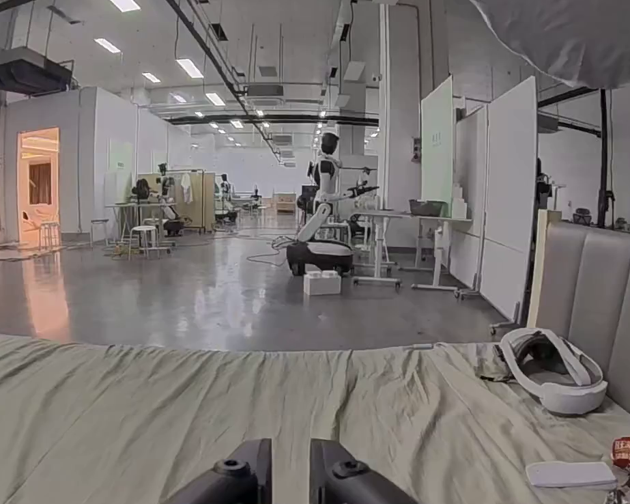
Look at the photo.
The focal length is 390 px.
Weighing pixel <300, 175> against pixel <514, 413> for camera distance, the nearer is pixel <514, 413>.
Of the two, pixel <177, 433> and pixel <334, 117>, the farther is pixel <334, 117>.
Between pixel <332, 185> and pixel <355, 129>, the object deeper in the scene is pixel <355, 129>.
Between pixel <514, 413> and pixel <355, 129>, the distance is 6.82 meters.
